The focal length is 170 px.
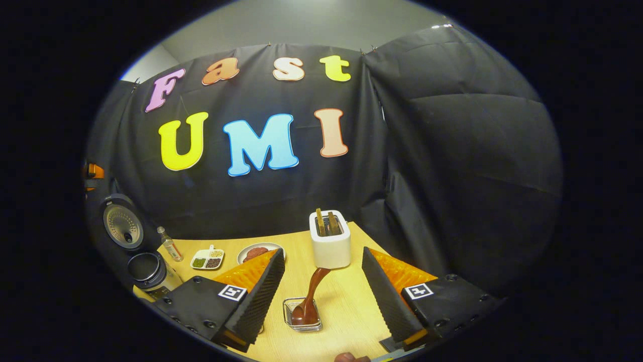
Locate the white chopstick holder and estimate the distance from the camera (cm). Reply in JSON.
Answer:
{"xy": [330, 247], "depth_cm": 45.3}

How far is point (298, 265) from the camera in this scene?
0.522m

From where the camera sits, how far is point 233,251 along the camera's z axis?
59.6cm

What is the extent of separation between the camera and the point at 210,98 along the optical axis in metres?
0.564

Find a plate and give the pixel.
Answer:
(273, 247)

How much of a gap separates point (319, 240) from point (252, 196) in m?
0.473

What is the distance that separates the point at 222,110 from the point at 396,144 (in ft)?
3.264

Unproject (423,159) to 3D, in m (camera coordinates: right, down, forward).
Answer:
(0.522, -0.151, 0.711)

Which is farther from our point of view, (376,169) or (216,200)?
(376,169)

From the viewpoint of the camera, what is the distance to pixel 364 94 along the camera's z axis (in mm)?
868

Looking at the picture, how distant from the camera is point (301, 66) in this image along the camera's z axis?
69.8 centimetres

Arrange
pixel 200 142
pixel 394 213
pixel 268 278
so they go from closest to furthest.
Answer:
pixel 268 278 → pixel 200 142 → pixel 394 213

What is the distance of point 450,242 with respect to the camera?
565 millimetres

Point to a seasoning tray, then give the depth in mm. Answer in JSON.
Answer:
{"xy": [207, 260], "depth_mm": 479}

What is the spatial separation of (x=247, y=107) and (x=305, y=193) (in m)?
0.599

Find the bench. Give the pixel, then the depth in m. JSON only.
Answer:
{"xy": [347, 301], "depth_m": 0.330}

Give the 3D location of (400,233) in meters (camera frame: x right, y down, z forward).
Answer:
(0.460, 0.326, 0.835)

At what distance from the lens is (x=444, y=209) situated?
618 millimetres

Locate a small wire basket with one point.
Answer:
(301, 317)

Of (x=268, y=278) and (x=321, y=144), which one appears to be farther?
(x=321, y=144)

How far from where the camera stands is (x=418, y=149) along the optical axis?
0.725m

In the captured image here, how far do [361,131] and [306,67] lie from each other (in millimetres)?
579
